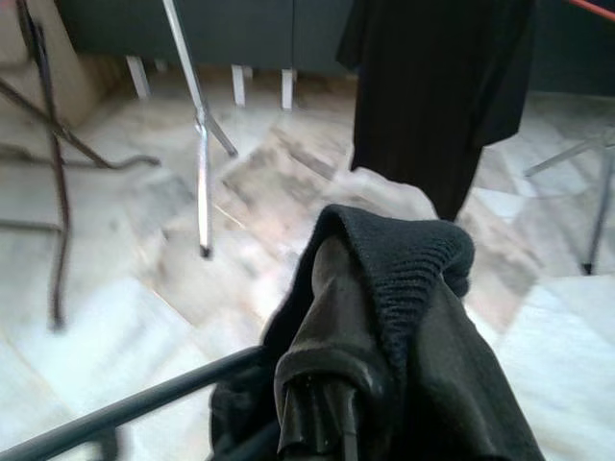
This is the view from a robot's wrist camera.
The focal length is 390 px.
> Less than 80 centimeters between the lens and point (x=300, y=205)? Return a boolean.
false
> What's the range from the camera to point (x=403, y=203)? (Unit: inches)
Close to 48.2 inches.
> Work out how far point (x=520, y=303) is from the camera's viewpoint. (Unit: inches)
Point (x=520, y=303) sits about 39.5 inches away.
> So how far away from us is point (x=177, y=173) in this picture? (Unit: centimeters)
I'd say 126.4 centimeters.
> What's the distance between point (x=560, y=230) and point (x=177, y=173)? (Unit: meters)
They're about 1.200 meters apart.
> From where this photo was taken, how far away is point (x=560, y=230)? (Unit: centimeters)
Around 118.6 centimeters.
